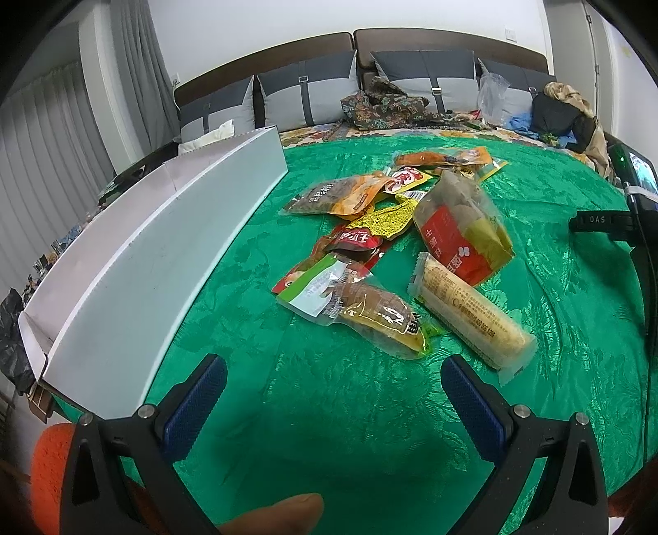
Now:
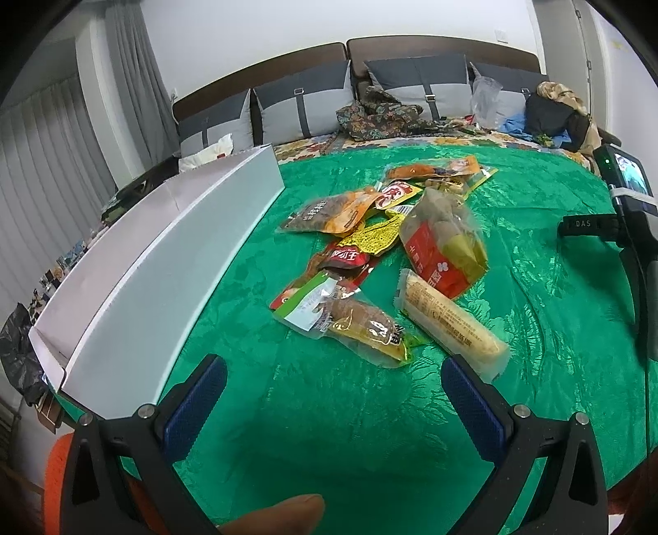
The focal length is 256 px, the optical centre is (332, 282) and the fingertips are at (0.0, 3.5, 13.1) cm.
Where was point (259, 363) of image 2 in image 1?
[261, 351]
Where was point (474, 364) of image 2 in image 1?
[496, 357]
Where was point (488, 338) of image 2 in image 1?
[513, 329]
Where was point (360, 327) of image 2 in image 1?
[375, 314]
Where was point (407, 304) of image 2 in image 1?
[425, 290]
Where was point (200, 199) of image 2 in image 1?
[198, 177]
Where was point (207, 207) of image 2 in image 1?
[206, 186]
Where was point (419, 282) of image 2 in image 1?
[438, 267]
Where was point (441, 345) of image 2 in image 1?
[459, 336]
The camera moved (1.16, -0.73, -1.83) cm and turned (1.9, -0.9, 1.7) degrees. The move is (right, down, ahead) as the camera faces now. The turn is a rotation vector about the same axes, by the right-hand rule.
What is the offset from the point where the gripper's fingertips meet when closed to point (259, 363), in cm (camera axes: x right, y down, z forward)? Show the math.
Match in image 1: (261, 351)
Lens distortion: small
Without the rotation = (261, 351) rotated by (-1.9, 0.9, -1.7) degrees = (267, 362)
Shift in x = 267 − 259 = 8 px, too small to triangulate
Depth by eye ≈ 20.9 cm
Right of the camera ≈ -6.4 cm
Down from the camera ≈ 7.0 cm
Offset = (right, down, depth) − fingertips = (-6.4, 7.0, 20.9) − (0.0, 3.5, 13.1) = (-6.4, 3.5, 7.8) cm
Would closing now pinch that exact spot? no
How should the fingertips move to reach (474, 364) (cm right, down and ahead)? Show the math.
Match in image 1: (496, 357)
Lens distortion: too large to triangulate
Depth by eye ≈ 14.7 cm
Right of the camera ≈ 9.6 cm
Down from the camera ≈ 5.5 cm
Offset = (right, down, depth) − fingertips = (9.6, 5.5, 14.7) − (0.0, 3.5, 13.1) = (9.6, 2.0, 1.6) cm
Would closing now pinch that exact spot? no
